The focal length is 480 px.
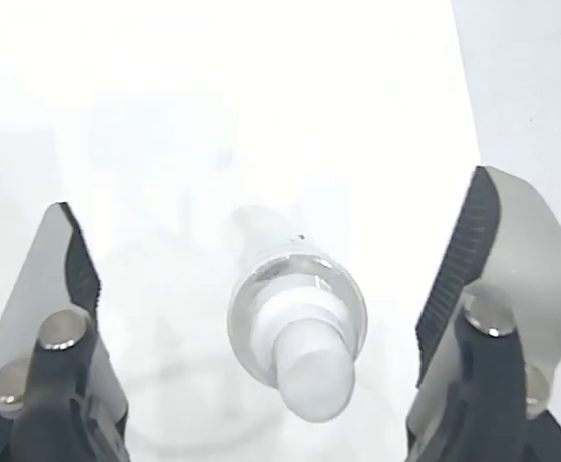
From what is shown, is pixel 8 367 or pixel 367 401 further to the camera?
pixel 367 401

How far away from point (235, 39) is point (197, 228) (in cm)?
9.0

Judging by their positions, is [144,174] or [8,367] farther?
[144,174]

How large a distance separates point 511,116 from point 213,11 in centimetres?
73.6

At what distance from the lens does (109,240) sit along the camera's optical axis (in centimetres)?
22.4

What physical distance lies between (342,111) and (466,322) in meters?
0.157

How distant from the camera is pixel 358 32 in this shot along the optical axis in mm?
220

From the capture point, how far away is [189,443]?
0.767 feet

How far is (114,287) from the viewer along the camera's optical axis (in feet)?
0.742

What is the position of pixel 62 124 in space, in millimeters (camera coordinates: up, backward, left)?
(46, -218, 101)

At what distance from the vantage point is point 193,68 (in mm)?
218

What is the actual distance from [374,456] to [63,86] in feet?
0.733

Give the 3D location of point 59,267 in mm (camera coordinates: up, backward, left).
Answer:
(-9, -102, 46)

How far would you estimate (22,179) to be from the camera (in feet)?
0.722

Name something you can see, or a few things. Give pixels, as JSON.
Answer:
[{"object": "clear bottle", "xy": [297, 313]}]

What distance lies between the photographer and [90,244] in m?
0.224

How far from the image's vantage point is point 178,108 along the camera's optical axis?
22.0cm
